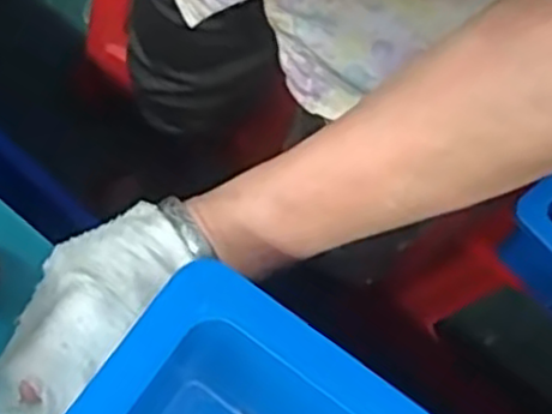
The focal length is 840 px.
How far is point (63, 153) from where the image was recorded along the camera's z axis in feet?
3.94

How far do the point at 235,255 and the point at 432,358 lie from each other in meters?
0.89

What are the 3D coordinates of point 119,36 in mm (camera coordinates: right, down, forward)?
(-204, -221, 1070)

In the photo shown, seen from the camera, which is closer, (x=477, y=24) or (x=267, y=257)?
(x=477, y=24)

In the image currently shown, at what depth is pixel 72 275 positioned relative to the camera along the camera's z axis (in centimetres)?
36.7

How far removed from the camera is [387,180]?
0.35 m

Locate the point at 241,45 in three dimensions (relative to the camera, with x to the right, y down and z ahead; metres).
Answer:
(-0.031, -0.140, 0.727)

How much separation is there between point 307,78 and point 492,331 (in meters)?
0.78

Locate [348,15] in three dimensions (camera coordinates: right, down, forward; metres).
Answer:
(0.039, -0.107, 0.476)

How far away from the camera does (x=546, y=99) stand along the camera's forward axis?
0.31m

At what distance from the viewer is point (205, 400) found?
39.8 cm

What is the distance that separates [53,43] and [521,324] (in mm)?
826

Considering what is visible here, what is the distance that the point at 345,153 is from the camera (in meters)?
0.36

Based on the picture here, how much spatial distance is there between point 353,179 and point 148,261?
0.10m

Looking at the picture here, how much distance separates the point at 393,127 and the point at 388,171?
1.8cm

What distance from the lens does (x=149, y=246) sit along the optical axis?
37.9 cm

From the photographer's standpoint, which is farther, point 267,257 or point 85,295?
point 267,257

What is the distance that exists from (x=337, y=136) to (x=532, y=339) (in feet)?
3.04

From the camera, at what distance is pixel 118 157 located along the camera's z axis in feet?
3.95

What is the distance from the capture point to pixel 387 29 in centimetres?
47.8
